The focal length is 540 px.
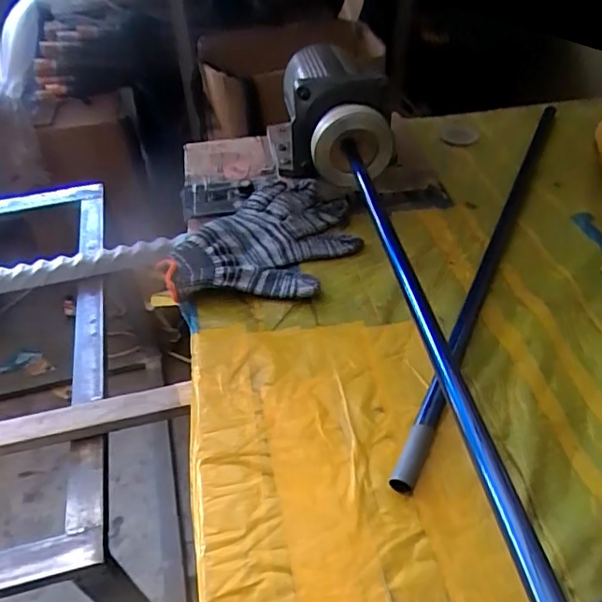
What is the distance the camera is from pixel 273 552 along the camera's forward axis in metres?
0.313

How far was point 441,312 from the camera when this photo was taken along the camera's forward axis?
1.433 ft

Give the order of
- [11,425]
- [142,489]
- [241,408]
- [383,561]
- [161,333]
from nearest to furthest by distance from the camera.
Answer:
[383,561] → [241,408] → [11,425] → [142,489] → [161,333]

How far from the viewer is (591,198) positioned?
1.716 ft

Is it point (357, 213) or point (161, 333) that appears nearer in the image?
point (357, 213)

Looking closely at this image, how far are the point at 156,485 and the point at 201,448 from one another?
31.80 inches

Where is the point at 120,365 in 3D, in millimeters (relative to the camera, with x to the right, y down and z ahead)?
(-433, 155, 1290)

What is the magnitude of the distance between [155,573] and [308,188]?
0.785 m

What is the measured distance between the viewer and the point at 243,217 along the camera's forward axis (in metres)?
0.520

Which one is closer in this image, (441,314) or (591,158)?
(441,314)

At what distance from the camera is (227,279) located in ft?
1.470

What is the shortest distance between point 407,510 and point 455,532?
30 millimetres

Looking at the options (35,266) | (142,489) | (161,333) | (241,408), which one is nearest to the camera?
(241,408)

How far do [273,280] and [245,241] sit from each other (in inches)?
2.30

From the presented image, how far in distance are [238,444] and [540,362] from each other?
22.5 cm

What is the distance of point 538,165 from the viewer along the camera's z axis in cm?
56.8

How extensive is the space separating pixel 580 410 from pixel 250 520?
0.768 ft

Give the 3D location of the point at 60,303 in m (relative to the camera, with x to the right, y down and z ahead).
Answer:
(-0.619, 0.006, 1.387)

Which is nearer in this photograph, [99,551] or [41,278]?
[99,551]

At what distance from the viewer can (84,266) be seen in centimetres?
81.8

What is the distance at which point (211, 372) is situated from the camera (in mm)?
397

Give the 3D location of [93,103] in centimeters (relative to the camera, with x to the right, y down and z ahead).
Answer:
(-50.1, -47.9, 130.5)

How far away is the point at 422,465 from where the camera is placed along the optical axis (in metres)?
0.340
